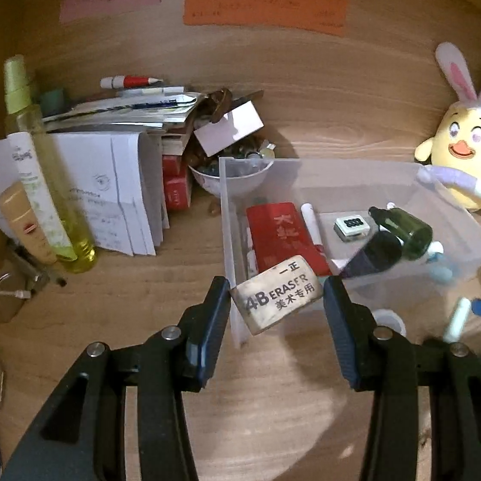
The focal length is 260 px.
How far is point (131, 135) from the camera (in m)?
0.17
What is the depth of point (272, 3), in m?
0.24
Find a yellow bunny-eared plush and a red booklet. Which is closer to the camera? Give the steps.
Yellow bunny-eared plush: pixel (474, 141), depth ~ 29.7 cm
Red booklet: pixel (277, 226), depth ~ 26.7 cm
Comparison: 26.7 < 29.7
Answer: red booklet
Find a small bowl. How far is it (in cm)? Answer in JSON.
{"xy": [243, 184], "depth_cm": 27.9}
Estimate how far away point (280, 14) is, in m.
0.26
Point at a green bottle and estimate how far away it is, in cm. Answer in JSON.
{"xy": [415, 234], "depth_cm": 23.4}
